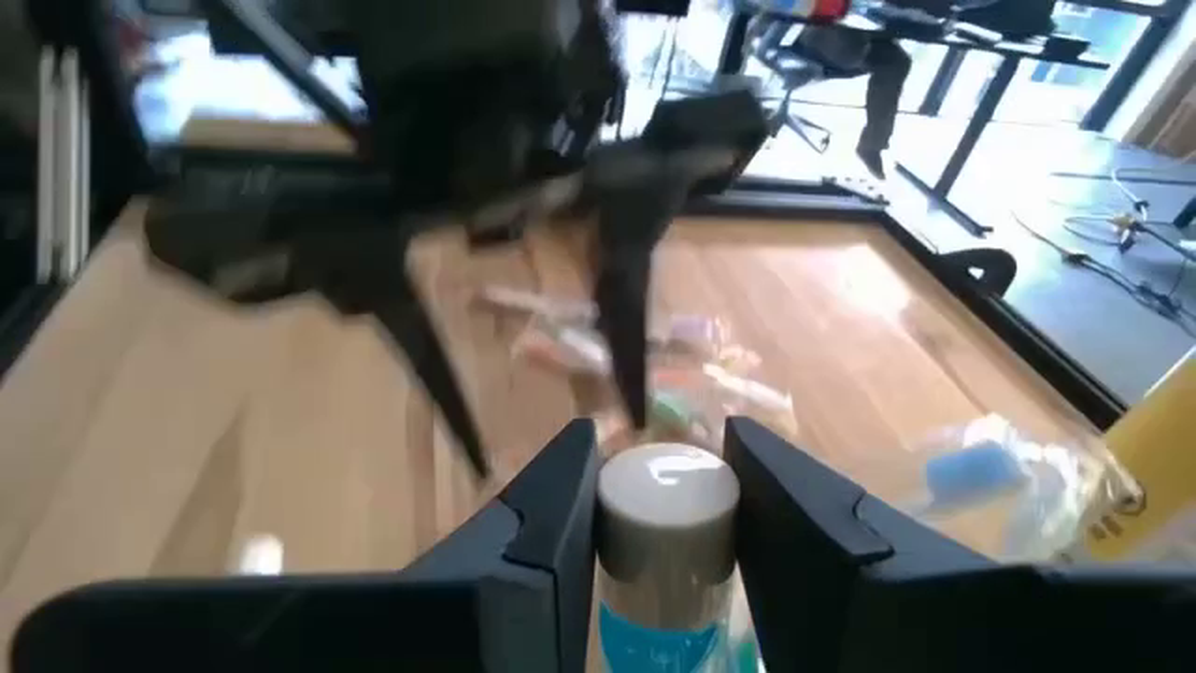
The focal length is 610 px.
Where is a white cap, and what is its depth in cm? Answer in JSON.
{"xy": [666, 483], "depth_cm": 8.9}
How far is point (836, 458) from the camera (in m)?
0.39
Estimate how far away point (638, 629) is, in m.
0.09
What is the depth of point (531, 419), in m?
0.37
